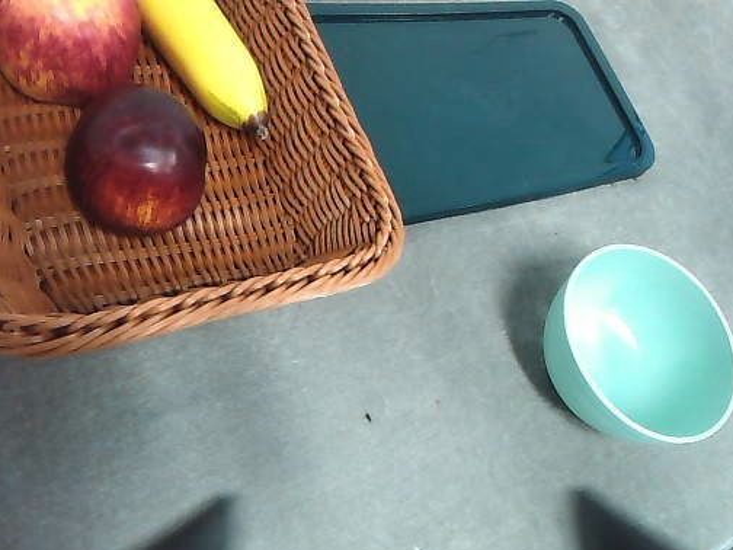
Q: Check which is nearer my gripper tips — the plum or the empty teal bowl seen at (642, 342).
A: plum
Q: The dark tray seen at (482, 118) vs the banana, closer to tool tip?
A: banana
Q: What's the hand-relative offset to the red apple (cm)? Positive means right and up and forward.
A: -15.1, +9.5, +21.3
